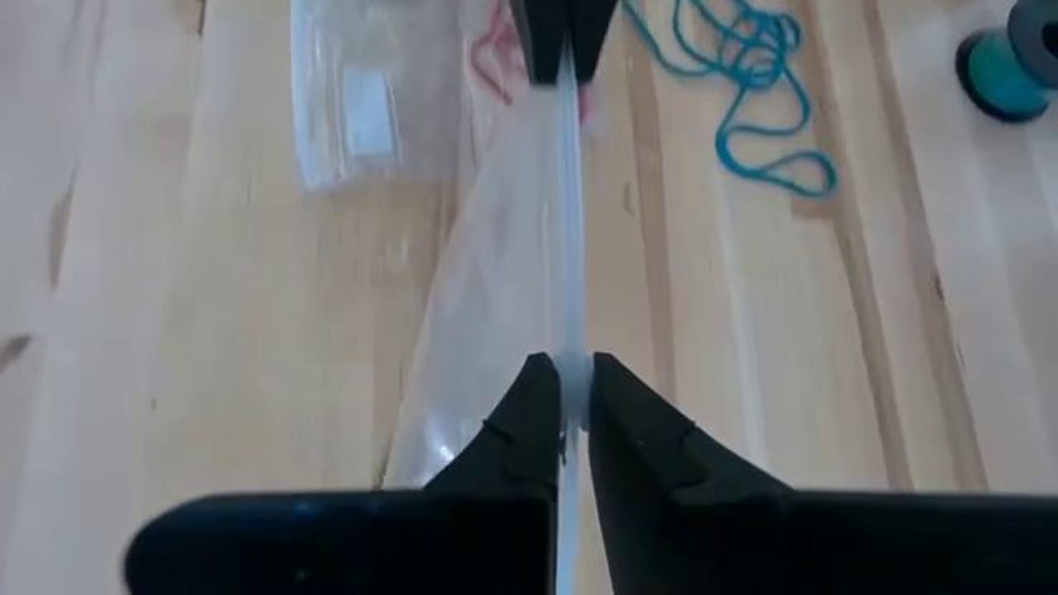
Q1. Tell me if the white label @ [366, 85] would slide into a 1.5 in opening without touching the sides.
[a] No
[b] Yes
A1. b

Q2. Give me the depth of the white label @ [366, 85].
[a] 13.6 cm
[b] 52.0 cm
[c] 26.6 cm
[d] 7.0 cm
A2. c

